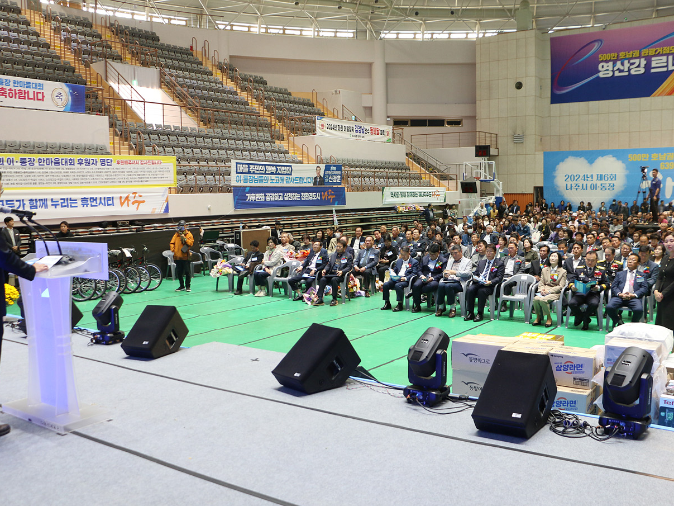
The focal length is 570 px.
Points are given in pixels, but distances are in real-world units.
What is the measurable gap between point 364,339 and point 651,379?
4.20 meters

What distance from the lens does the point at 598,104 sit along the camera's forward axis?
26924 mm

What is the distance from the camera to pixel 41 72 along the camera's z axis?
53.3 feet

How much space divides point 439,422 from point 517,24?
27.4 metres

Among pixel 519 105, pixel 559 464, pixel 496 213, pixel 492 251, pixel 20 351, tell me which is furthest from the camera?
pixel 519 105

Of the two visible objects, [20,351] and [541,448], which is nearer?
[541,448]

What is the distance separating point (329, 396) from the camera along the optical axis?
4.44 metres

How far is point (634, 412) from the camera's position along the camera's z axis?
354 cm

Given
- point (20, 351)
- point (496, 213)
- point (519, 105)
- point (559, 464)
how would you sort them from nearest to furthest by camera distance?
1. point (559, 464)
2. point (20, 351)
3. point (496, 213)
4. point (519, 105)

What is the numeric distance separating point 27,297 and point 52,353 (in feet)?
1.28

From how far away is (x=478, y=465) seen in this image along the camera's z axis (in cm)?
322

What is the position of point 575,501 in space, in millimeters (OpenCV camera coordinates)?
(1138, 1187, 2805)

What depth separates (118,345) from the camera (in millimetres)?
6083

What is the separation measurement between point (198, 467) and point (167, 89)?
65.1ft

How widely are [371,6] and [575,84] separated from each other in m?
10.4

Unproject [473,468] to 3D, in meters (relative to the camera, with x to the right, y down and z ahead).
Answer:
(0.74, 1.18, 3.18)

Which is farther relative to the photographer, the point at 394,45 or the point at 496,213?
the point at 394,45

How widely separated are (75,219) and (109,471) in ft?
34.3

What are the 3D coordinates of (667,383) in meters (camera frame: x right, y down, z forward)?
(2.44, 0.97, 4.39)

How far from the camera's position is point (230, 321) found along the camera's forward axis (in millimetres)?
8592

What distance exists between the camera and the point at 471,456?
3337 millimetres

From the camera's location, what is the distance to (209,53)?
1001 inches
